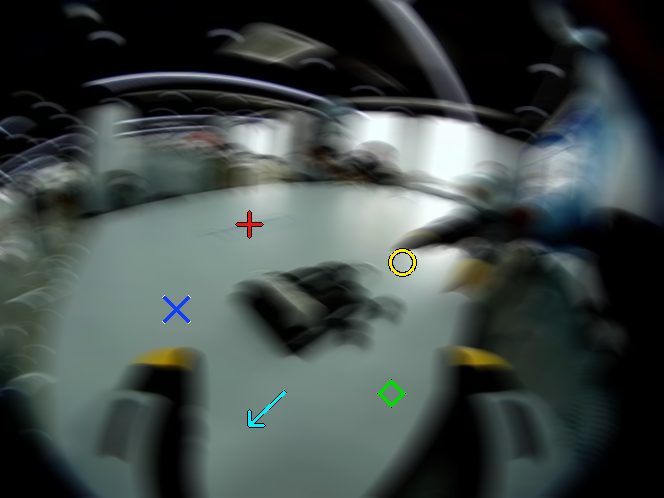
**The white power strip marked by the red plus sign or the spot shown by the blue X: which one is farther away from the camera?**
The white power strip marked by the red plus sign

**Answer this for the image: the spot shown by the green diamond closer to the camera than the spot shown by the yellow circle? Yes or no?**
Yes

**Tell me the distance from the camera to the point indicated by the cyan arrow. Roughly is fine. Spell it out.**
One hundred forty-three millimetres

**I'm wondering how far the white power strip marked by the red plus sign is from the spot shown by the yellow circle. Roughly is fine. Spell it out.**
Four hundred forty-six millimetres

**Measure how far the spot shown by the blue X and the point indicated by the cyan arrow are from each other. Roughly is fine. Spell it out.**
Two hundred six millimetres

